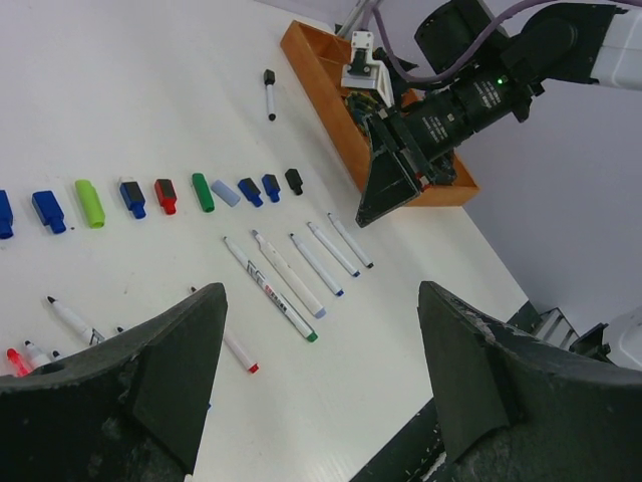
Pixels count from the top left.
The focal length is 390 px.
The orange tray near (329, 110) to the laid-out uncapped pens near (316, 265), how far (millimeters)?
281 mm.
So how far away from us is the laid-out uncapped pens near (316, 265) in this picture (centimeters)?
42.4 cm.
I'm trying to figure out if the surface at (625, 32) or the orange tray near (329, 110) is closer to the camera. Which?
The surface at (625, 32).
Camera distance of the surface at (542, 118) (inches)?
26.8 in.
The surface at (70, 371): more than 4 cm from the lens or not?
Yes.
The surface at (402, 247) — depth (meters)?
0.545 m.
